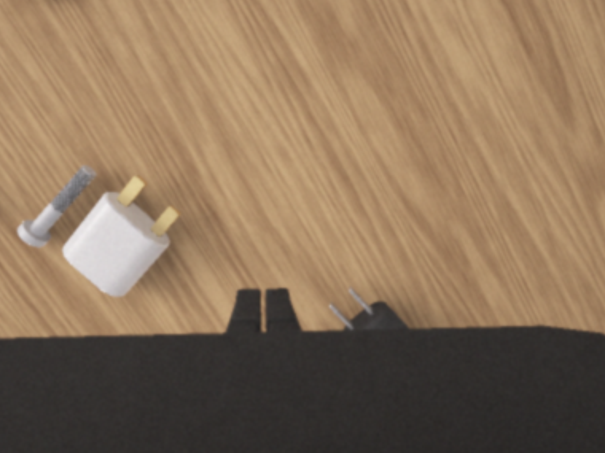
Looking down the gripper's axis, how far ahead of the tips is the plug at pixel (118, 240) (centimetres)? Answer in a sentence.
Ignoring sideways offset, the plug at pixel (118, 240) is ahead of the fingertips along the gripper's axis by 8.9 centimetres.
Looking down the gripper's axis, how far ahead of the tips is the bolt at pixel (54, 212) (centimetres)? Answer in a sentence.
Measured along the approach axis, the fingertips are short of the bolt at pixel (54, 212) by 10.5 centimetres.
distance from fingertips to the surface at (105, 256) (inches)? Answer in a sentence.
From the fingertips, the distance to the surface at (105, 256) comes to 4.7 inches.
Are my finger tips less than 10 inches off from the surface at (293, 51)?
Yes.
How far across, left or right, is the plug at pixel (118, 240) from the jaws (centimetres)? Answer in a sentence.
To be in line with the plug at pixel (118, 240), the fingertips should slide 7.0 centimetres left.
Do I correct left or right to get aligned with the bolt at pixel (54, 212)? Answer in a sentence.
With respect to the fingers, the bolt at pixel (54, 212) is located on the left.
